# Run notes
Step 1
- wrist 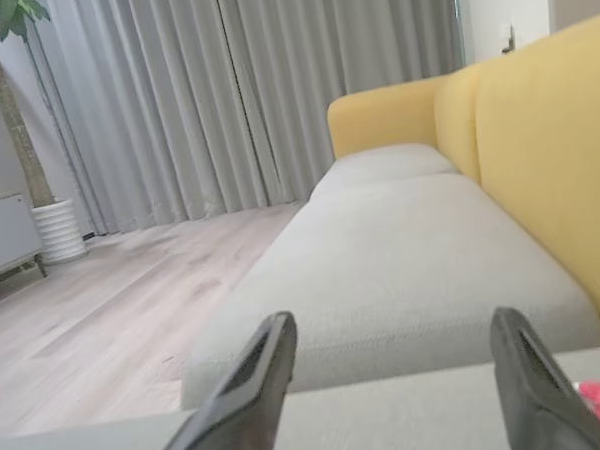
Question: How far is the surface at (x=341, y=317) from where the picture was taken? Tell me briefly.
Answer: The surface at (x=341, y=317) sits about 0.63 metres away.

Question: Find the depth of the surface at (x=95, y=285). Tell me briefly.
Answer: Depth: 2.60 metres.

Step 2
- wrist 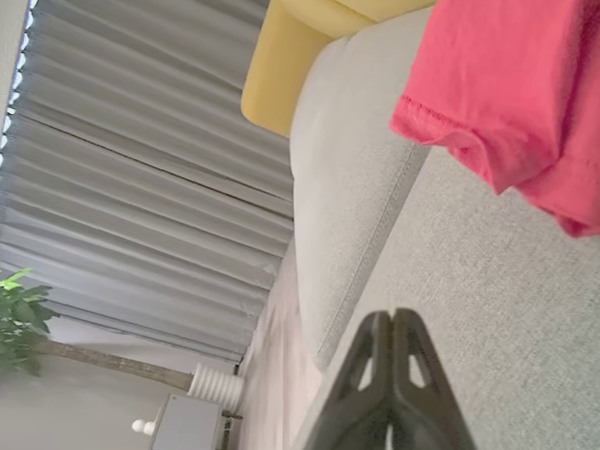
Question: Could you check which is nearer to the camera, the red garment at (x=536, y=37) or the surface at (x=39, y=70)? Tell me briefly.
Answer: I'd say the red garment at (x=536, y=37).

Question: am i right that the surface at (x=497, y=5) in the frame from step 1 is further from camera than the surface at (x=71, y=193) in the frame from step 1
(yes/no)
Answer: No.

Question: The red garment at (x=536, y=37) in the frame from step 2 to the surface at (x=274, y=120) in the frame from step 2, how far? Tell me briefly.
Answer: roughly 2.97 metres

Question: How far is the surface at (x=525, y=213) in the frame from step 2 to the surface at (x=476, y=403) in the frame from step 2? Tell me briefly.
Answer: Estimated: 0.09 metres.

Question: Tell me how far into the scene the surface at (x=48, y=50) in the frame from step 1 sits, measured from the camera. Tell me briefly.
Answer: Roughly 3.91 metres.

